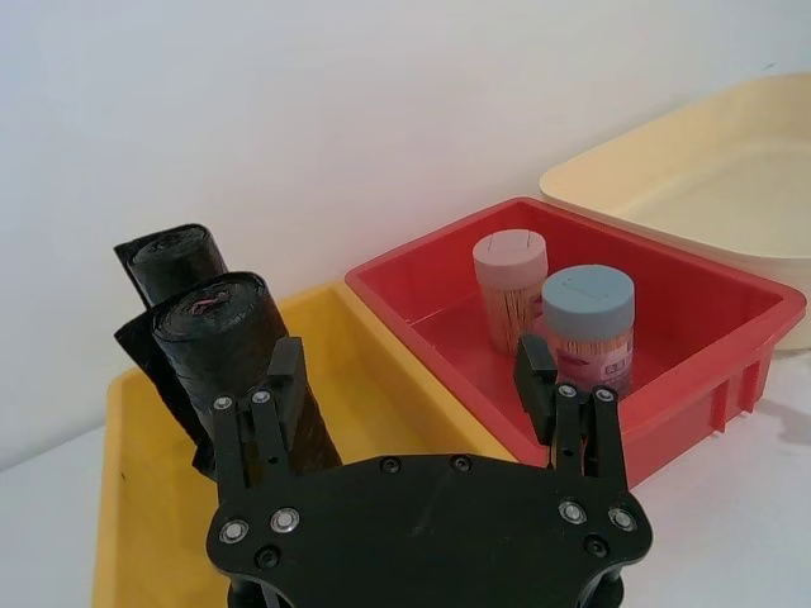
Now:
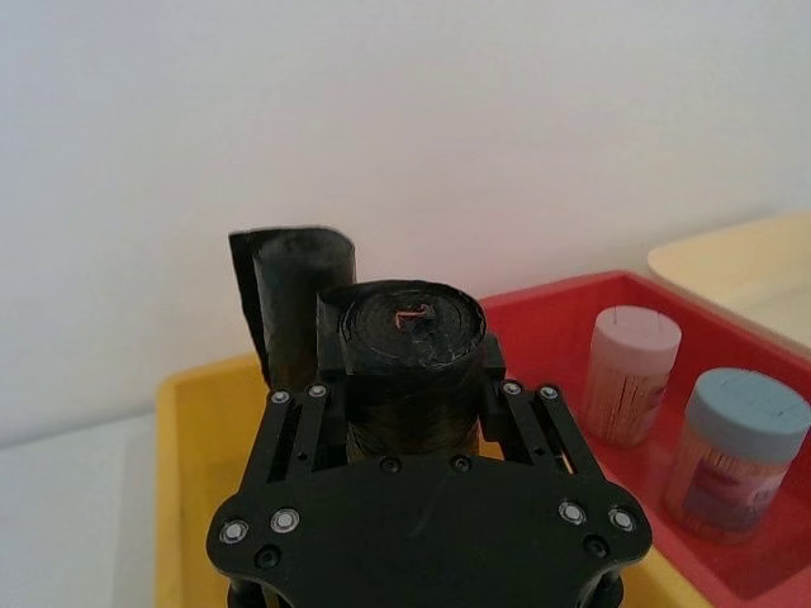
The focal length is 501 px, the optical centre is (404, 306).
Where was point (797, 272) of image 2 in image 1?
[702, 162]
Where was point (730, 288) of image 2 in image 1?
[635, 191]
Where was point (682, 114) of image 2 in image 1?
[546, 38]
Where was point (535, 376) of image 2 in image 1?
[453, 311]
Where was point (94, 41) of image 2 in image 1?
out of view
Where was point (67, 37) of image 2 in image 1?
out of view
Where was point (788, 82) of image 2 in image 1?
out of view
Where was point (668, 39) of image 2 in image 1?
out of view
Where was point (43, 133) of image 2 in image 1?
out of view
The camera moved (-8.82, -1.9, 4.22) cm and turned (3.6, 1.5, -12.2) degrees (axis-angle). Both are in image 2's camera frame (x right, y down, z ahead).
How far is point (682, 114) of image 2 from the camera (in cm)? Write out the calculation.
Match in image 1: (546, 38)
Lens distortion: small
With the camera's turn undone = (546, 38) rotated by (-3.6, -1.5, 12.2) degrees = (576, 112)
Shift in x = 576 - 682 = -106 px
Pixels from centre = 576 - 404 = 172 px
Depth = (focal length * move right - pixels from centre * move ahead) / shift = (501 * (-8.82) - 172 * 4.22) / (-106) = (-4418.82 - 725.84) / (-106) = -5144.66 / (-106) = 48.5 cm
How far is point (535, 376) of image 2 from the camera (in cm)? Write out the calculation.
Match in image 1: (453, 311)
Lens distortion: small
With the camera's turn undone = (453, 311) rotated by (-3.6, -1.5, 12.2) degrees = (435, 351)
Shift in x = 435 - 535 = -100 px
Pixels from centre = 435 - 404 = 31 px
Depth = (focal length * move right - pixels from centre * move ahead) / shift = (501 * (-8.82) - 31 * 4.22) / (-100) = (-4418.82 - 130.82) / (-100) = -4549.64 / (-100) = 45.5 cm
